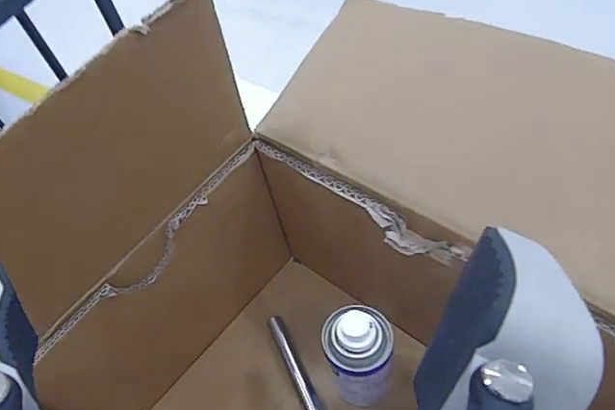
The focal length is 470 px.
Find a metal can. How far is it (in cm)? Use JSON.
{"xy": [358, 340], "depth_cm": 27.5}
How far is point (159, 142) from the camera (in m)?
0.271
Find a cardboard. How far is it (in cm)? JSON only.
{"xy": [148, 230], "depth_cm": 29.9}
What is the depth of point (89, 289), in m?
0.287
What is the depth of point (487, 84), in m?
0.274
